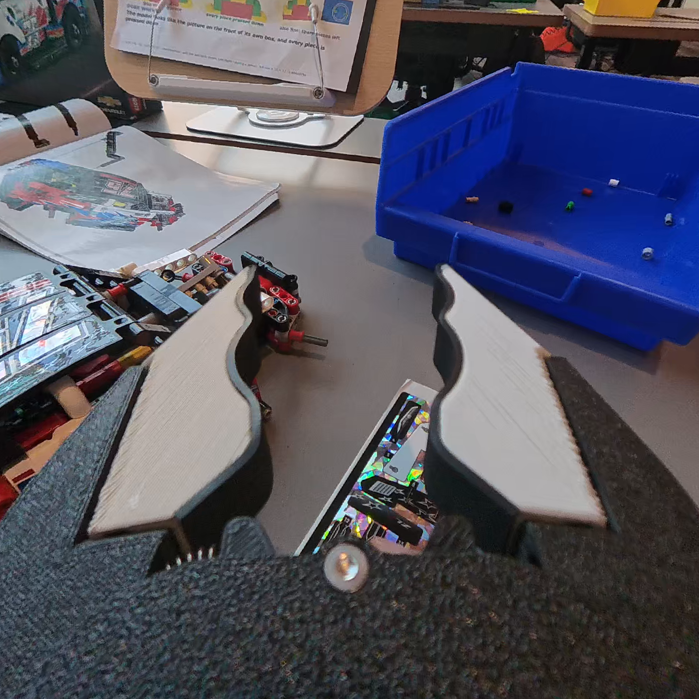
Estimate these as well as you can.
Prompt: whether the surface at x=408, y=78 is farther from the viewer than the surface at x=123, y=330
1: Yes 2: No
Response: 1: Yes

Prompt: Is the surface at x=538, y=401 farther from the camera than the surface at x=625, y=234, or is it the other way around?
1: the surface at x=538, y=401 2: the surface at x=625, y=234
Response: 2: the surface at x=625, y=234

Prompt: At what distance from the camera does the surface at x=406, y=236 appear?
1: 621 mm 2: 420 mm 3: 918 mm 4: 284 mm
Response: 4: 284 mm

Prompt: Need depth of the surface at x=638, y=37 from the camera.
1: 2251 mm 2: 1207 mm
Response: 2: 1207 mm

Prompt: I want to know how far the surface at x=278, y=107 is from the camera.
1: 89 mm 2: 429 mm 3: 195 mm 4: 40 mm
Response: 2: 429 mm

